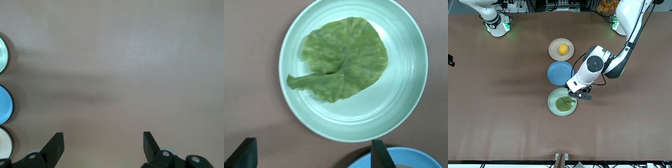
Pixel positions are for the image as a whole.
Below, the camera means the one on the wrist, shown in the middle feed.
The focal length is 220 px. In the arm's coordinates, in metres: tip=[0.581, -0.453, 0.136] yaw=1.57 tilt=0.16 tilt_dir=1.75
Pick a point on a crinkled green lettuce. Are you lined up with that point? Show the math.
Crinkled green lettuce: at (343, 58)
Going straight down, the gripper lands at: (306, 113)
Gap right in the image ≈ 0.051 m
Gap up in the image ≈ 0.069 m
Image right, in the arm's axes = (cos(yaw), sin(yaw)) = (cos(1.57), sin(1.57)) = (0.001, 1.000)
Image up, in the arm's axes = (-sin(yaw), cos(yaw)) = (-1.000, 0.001)
Move = gap right × image right + gap up × image up = 0.051 × (0.001, 1.000) + 0.069 × (-1.000, 0.001) = (-0.069, 0.051) m
Goal = tip + move = (0.581, -0.453) + (-0.069, 0.051) = (0.512, -0.402) m
Length of the move = √((-0.069)² + 0.051²) = 0.086 m
Lined up (within 0.02 m)? 0.086 ≥ 0.02, so no
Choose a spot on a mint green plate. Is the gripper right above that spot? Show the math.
Mint green plate: at (410, 73)
Going straight down, the gripper lands at: (306, 113)
Gap right in the image ≈ 0.149 m
Gap up in the image ≈ 0.046 m
Image right, in the arm's axes = (cos(yaw), sin(yaw)) = (cos(1.57), sin(1.57)) = (0.001, 1.000)
Image up, in the arm's axes = (-sin(yaw), cos(yaw)) = (-1.000, 0.001)
Move = gap right × image right + gap up × image up = 0.149 × (0.001, 1.000) + 0.046 × (-1.000, 0.001) = (-0.046, 0.149) m
Goal = tip + move = (0.581, -0.453) + (-0.046, 0.149) = (0.535, -0.304) m
Length of the move = √((-0.046)² + 0.149²) = 0.156 m
Lined up (within 0.02 m)? 0.156 ≥ 0.02, so no
